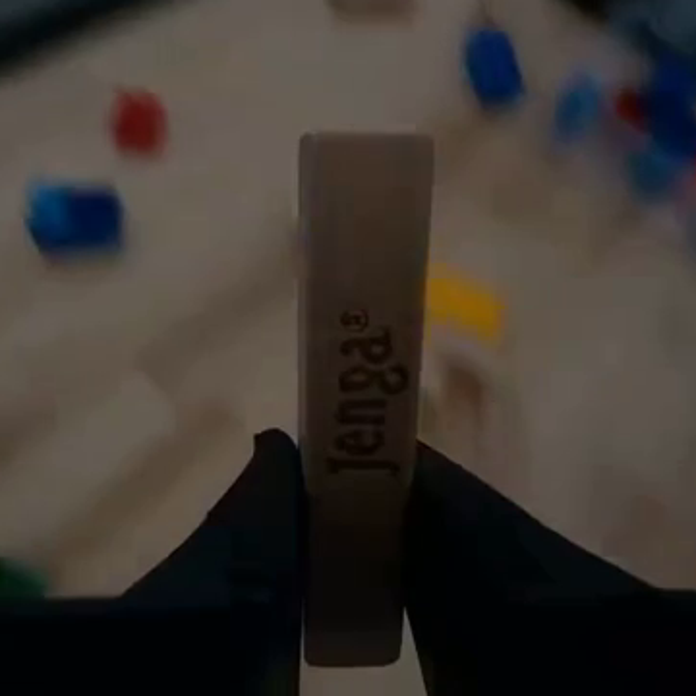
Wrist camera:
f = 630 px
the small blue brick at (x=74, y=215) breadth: 5.5 centimetres
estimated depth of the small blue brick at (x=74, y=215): 37.5 centimetres
